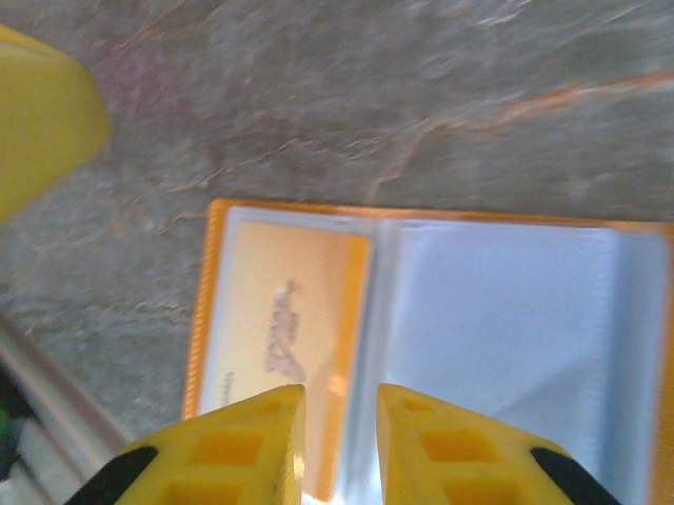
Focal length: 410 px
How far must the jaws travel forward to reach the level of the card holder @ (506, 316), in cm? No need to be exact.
about 2 cm

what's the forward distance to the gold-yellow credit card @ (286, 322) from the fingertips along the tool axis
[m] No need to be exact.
about 0.05 m

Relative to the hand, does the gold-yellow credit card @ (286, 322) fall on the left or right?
left

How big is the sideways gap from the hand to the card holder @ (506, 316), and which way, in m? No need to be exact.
right: 0.04 m

